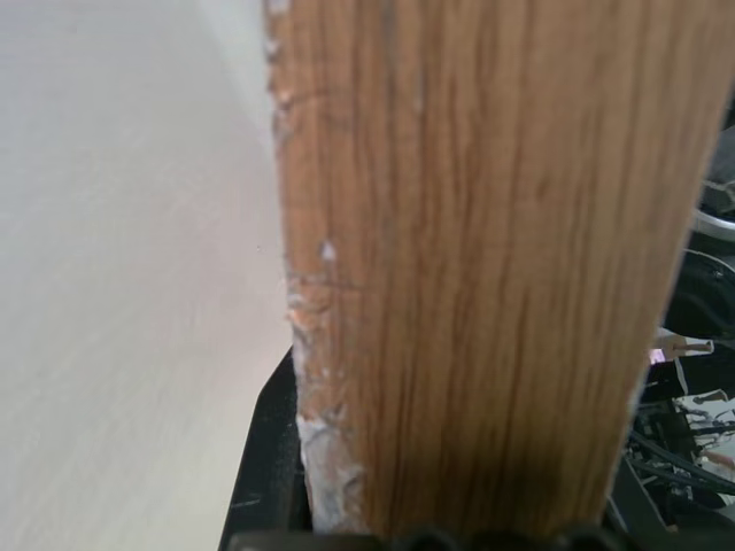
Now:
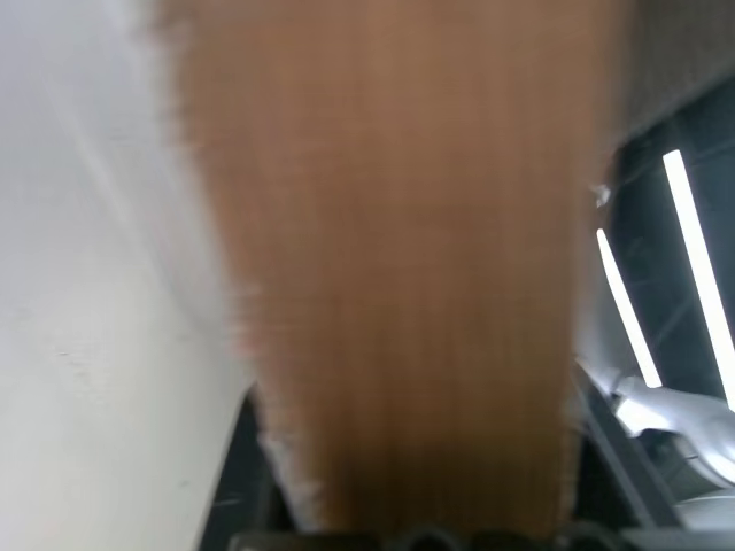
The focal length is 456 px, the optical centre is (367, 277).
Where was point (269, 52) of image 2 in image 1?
out of view
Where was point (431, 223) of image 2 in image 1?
moved
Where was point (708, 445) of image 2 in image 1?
out of view
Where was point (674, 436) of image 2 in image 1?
out of view
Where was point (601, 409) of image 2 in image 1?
on the gripper
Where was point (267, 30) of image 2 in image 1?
out of view
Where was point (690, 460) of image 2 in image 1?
out of view
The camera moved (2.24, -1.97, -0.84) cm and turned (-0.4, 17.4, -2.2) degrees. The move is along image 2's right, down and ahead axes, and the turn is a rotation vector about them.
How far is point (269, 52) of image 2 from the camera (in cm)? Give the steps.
Same point in image 1: out of view, so can't triangulate
Depth ≈ 5.2 cm
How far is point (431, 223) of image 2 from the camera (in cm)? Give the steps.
Same point in image 1: it moved, so can't triangulate
Depth ≈ 5.8 cm
